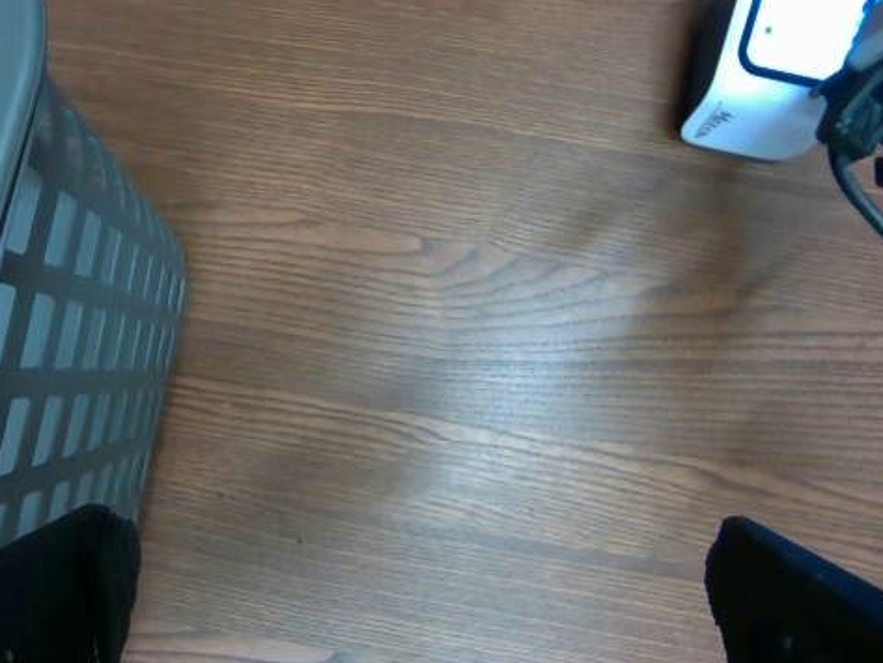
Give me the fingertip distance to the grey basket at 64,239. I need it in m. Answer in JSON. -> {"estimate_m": 0.181}
